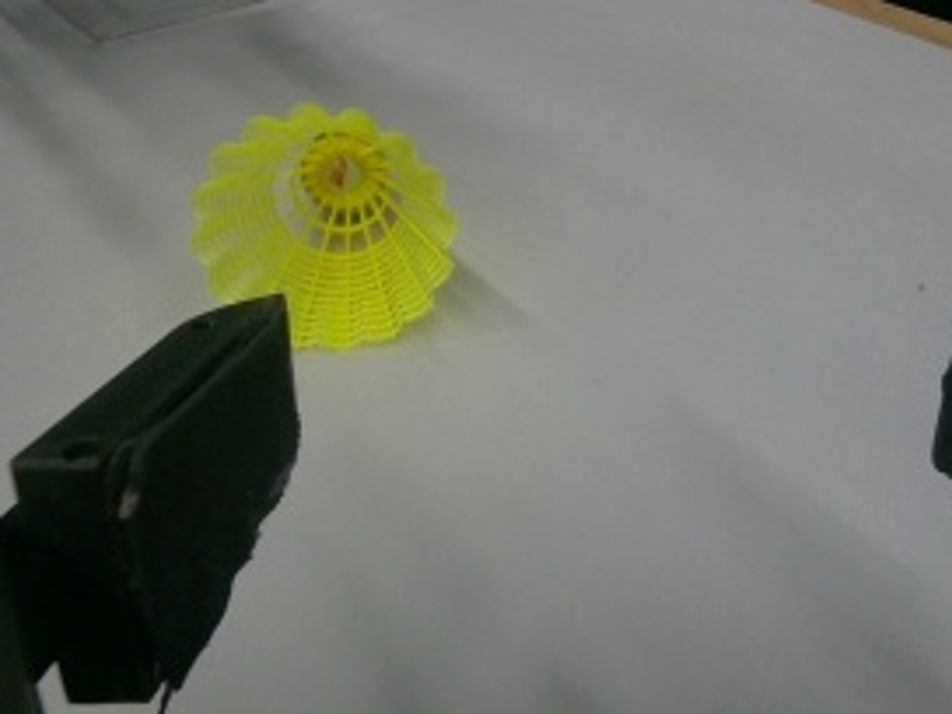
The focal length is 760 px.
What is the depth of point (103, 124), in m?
0.285
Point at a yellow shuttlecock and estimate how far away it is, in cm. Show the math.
Location: (323, 218)
Edges: (215, 155), (431, 292)
Span in the image = sqrt((431 - 215)**2 + (292 - 155)**2) = 256 px
True span ~ 6.5 cm
Distance = focal length * true span / span in the image = 760 * 6.5 / 256 = 19.3 cm
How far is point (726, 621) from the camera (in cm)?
15.3
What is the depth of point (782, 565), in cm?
16.3
